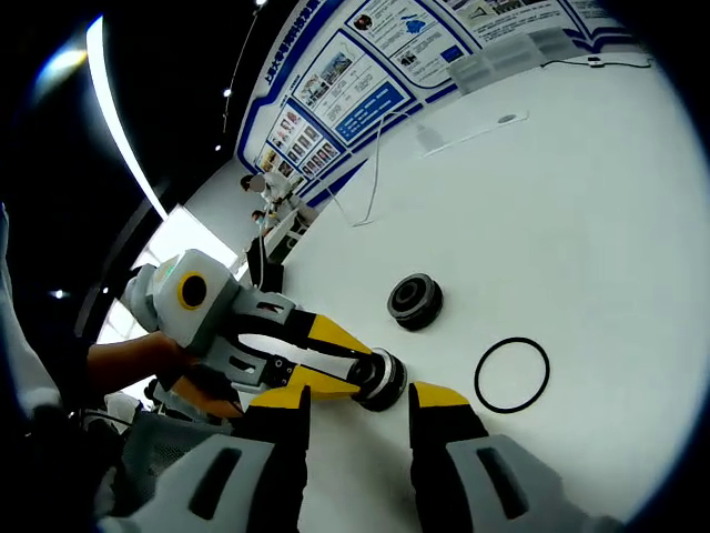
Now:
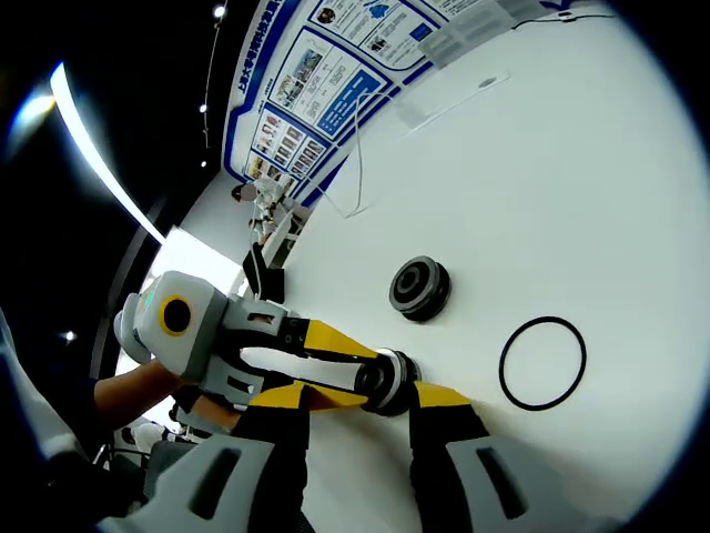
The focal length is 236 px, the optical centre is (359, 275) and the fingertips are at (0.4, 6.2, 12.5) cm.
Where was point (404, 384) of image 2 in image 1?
[392, 381]
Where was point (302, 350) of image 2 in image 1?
[304, 340]
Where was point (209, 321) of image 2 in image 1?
[220, 302]
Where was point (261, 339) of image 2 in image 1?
[267, 326]
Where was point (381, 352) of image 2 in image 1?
[374, 351]
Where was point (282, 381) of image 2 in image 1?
[284, 366]
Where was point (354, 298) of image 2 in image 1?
[353, 301]
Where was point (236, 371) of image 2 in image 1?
[239, 352]
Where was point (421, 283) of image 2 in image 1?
[417, 297]
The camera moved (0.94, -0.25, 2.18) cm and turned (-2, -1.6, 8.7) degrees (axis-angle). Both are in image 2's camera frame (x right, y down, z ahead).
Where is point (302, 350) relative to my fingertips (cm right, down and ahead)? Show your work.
In image 1: (304, 340)
Lens distortion: too large to triangulate
Estimated depth ≈ 14.0 cm
Right of the camera ≈ -3.6 cm
Down from the camera ≈ 4.7 cm
From the fingertips = (right, down, depth) − fingertips = (-3.6, 4.7, 14.0) − (0.4, 6.2, 12.5) = (-4.0, -1.5, 1.5) cm
Would closing now pinch that exact spot? maybe
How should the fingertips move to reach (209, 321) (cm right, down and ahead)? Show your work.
In image 1: (220, 302)
Lens distortion: too large to triangulate
Estimated depth ≈ 13.7 cm
Right of the camera ≈ -10.4 cm
Down from the camera ≈ 3.2 cm
From the fingertips = (right, down, depth) − fingertips = (-10.4, 3.2, 13.7) − (0.4, 6.2, 12.5) = (-10.8, -3.0, 1.2) cm
Would closing now pinch that exact spot? no
